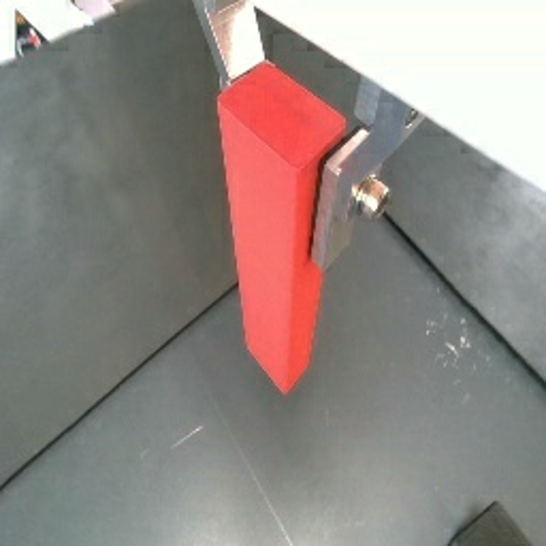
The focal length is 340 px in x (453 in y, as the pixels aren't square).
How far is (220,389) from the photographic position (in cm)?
31.1

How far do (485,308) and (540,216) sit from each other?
80 millimetres

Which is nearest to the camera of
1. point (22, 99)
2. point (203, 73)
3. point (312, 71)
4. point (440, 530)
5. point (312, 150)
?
point (312, 150)

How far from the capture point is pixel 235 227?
16.7 centimetres

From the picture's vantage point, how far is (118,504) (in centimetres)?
27.1

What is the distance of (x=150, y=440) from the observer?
29.2 centimetres

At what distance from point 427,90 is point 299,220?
0.062 metres

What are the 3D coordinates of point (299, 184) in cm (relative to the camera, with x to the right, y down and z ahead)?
(1.1, -2.3, 11.4)

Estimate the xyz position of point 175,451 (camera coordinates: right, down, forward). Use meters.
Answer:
(-0.079, 0.115, 0.289)

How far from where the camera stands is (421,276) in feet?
1.200

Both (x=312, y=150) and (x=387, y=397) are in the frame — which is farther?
(x=387, y=397)

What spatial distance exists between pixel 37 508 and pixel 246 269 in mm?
244

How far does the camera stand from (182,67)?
0.296m

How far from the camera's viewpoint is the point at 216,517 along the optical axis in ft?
0.881

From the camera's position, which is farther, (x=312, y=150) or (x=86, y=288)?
(x=86, y=288)

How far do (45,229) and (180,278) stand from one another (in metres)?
0.113

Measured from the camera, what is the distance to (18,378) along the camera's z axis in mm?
266

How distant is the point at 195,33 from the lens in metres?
0.297

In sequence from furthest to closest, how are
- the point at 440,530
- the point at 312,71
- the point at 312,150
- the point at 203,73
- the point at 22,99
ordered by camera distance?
the point at 312,71, the point at 203,73, the point at 440,530, the point at 22,99, the point at 312,150

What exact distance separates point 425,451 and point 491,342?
118 millimetres

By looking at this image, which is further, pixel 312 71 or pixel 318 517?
pixel 312 71

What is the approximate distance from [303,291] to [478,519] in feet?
0.690

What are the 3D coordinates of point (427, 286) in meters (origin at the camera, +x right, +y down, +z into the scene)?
(0.175, 0.009, 0.360)
